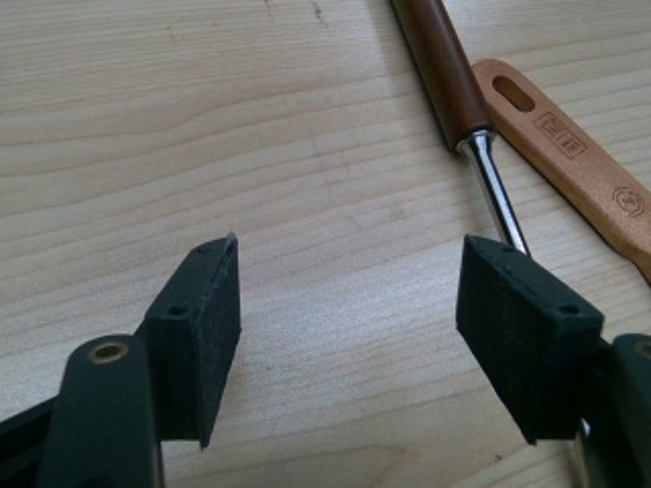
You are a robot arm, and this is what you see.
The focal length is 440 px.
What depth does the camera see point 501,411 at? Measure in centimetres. approximately 13.4 centimeters
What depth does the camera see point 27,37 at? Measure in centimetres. approximately 16.6 centimeters
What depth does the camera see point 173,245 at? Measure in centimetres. approximately 14.0 centimeters
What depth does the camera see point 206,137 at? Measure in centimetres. approximately 15.9 centimeters
